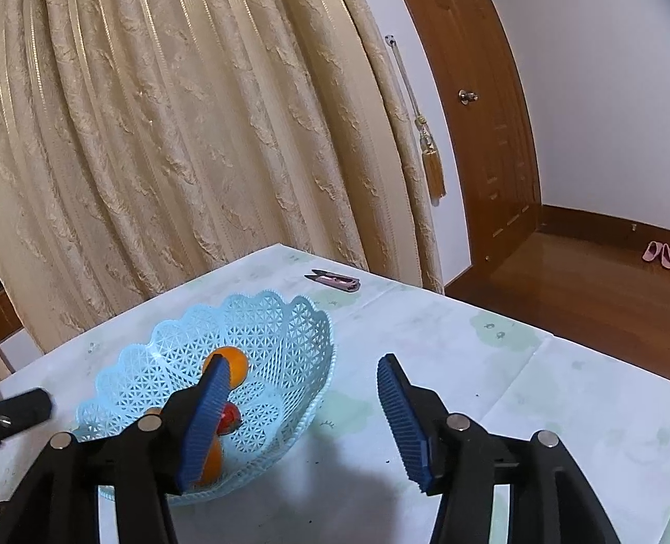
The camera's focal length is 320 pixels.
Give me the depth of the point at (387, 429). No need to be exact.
Approximately 0.18 meters
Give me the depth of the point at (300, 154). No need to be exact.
Approximately 0.80 meters
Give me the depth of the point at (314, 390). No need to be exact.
Approximately 0.19 meters
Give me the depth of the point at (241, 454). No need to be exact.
Approximately 0.18 meters
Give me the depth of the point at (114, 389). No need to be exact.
Approximately 0.21 meters
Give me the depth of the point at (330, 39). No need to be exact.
Approximately 0.71 meters
